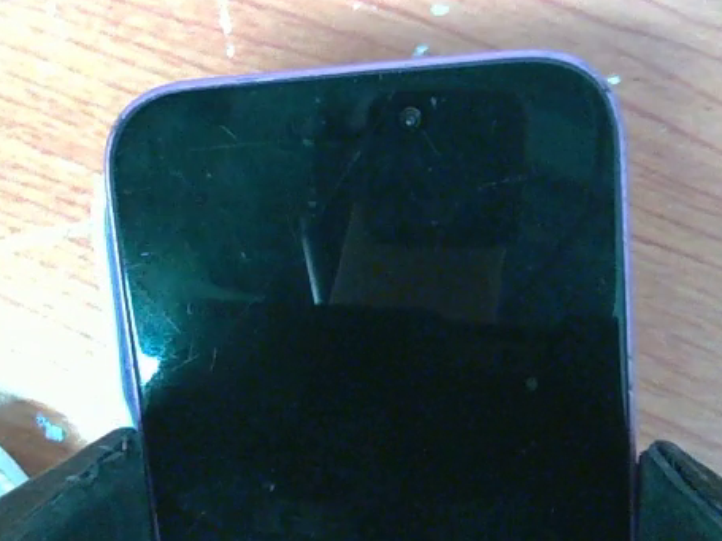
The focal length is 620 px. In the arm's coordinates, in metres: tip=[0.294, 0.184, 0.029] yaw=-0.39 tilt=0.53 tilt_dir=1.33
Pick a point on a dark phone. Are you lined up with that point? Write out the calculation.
Dark phone: pixel (378, 348)
Going straight down, the gripper lands at: (394, 460)
Error right in the picture ≈ -0.001 m
Error up in the picture ≈ 0.019 m
Picture right, in the arm's axes = (cos(yaw), sin(yaw)) = (cos(-0.39), sin(-0.39)) = (0.925, -0.380)
Picture up, in the arm's axes = (-sin(yaw), cos(yaw)) = (0.380, 0.925)
Move = error right × picture right + error up × picture up = -0.001 × (0.925, -0.380) + 0.019 × (0.380, 0.925) = (0.006, 0.018) m
Target = tip + move = (0.294, 0.184) + (0.006, 0.018) = (0.300, 0.202) m
Length of the move = √(0.006² + 0.018²) = 0.019 m
Lined up (within 0.02 m)? 0.019 < 0.02, so yes
